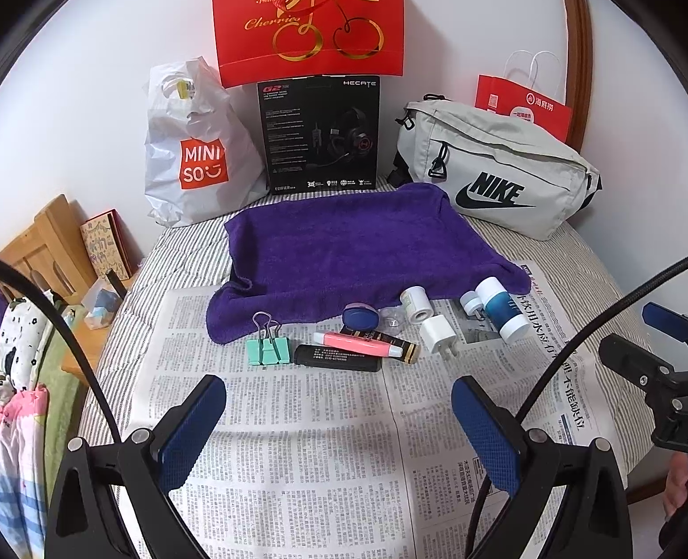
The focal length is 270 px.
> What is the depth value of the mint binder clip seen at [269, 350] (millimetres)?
248 mm
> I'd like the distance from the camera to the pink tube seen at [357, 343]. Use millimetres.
245 mm
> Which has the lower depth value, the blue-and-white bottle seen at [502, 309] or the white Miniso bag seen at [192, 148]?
the blue-and-white bottle
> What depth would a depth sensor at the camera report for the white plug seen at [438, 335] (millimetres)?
246 mm
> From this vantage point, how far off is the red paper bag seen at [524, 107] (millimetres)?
388 mm
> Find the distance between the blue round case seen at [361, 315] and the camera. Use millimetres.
261 mm
